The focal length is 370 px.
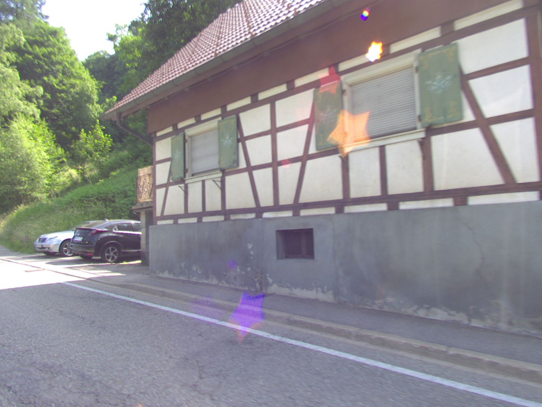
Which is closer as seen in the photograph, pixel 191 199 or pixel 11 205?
pixel 191 199

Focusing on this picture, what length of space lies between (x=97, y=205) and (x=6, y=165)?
15963 millimetres

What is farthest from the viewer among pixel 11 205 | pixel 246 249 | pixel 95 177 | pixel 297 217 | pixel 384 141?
pixel 95 177

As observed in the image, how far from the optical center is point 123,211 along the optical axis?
1841 centimetres

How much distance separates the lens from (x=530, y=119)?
4.48 meters

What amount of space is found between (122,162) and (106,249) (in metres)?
26.8

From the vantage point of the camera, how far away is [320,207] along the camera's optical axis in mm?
6102

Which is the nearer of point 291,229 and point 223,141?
point 291,229

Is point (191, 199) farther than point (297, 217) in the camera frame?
Yes

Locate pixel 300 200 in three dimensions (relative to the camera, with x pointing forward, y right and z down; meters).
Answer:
(6.30, 0.50, -0.05)

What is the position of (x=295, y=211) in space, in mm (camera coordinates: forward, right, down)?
(6395, 413, 130)

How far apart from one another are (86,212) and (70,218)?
3.05 feet

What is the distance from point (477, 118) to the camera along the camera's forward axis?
15.8 feet

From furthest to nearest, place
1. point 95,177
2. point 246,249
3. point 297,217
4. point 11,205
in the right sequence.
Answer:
point 95,177, point 11,205, point 246,249, point 297,217

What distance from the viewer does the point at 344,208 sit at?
19.1 ft

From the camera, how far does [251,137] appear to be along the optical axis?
7124mm

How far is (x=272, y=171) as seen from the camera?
266 inches

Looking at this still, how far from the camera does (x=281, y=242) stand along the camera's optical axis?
6600 millimetres

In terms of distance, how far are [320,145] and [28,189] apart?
107 ft

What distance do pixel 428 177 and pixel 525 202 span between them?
1119 mm

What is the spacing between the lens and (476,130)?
4.78 metres

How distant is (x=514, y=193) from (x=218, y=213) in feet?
16.6

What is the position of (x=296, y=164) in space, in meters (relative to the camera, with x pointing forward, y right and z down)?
(6.46, 0.44, -0.66)
